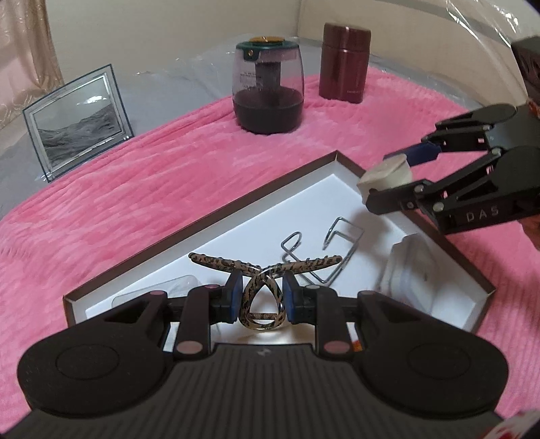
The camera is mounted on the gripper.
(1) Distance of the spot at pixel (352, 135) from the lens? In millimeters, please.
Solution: 396
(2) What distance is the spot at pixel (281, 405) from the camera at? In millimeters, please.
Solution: 42
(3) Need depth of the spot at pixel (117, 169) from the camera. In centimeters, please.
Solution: 35.1
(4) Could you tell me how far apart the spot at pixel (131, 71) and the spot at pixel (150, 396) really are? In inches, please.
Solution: 43.7
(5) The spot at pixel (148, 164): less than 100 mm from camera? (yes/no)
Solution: no
